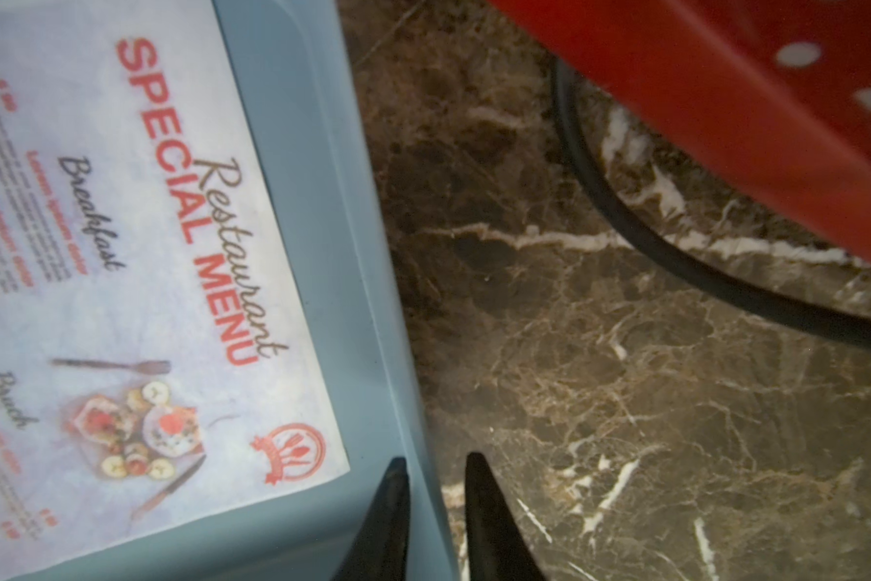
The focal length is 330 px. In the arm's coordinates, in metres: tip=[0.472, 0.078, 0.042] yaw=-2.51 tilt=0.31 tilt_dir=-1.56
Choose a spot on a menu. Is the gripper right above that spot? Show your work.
Menu: at (151, 412)
Going straight down, the gripper lands at: (424, 417)
Gap right in the image: about -0.084 m
Gap up in the image: about 0.012 m
Image right, in the arm's axes = (cos(yaw), sin(yaw)) = (cos(-2.51), sin(-2.51)) = (-0.807, -0.590)
Image up, in the arm's axes = (-sin(yaw), cos(yaw)) = (0.590, -0.807)
Move = gap right * image right + gap up * image up = -0.084 * (-0.807, -0.590) + 0.012 * (0.590, -0.807) = (0.075, 0.040) m
Target = tip + move = (0.472, 0.078) + (0.075, 0.040) = (0.547, 0.118) m
Length of the move = sqrt(0.075^2 + 0.040^2) = 0.085 m
Lined up (within 0.02 m)? 0.085 >= 0.02, so no
